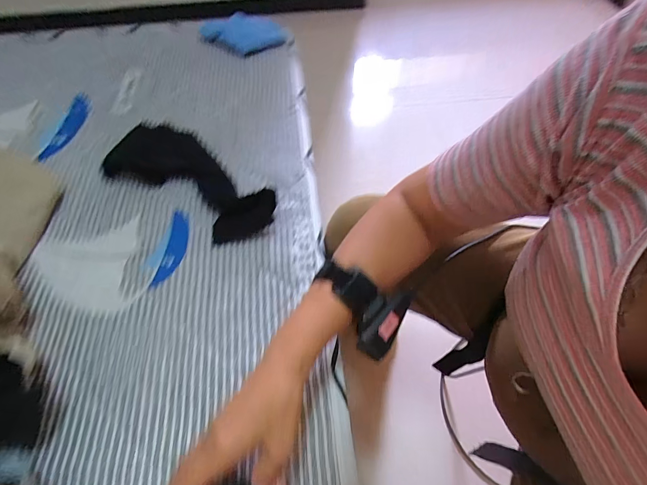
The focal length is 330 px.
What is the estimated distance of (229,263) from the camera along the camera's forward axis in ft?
1.372

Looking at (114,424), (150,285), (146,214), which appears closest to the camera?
(114,424)

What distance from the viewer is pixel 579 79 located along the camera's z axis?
0.668ft

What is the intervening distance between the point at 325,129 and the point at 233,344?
1402 mm

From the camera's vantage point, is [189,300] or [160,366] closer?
[160,366]

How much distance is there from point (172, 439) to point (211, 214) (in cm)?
26.0

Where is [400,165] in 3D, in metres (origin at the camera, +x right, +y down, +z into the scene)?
(0.440, -0.442, 1.888)

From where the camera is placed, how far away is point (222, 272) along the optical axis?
0.412 meters

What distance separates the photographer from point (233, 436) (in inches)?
9.93

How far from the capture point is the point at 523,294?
0.922ft

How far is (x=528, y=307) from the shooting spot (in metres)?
0.278

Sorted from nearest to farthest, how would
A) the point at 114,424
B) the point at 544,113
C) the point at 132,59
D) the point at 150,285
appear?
the point at 544,113 → the point at 114,424 → the point at 150,285 → the point at 132,59

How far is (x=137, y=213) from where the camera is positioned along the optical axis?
46.1 centimetres

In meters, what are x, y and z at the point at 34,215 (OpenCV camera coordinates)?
(-0.388, -0.037, 0.442)

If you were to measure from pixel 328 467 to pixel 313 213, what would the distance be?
288 mm

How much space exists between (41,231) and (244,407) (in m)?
0.395

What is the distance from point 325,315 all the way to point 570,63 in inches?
9.93

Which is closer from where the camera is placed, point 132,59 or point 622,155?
point 622,155

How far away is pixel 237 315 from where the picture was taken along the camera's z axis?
38.0 cm

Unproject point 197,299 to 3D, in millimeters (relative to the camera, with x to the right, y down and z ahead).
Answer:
(-149, 68, 390)

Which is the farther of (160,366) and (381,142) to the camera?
(381,142)

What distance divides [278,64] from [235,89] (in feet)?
0.364

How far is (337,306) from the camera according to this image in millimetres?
295
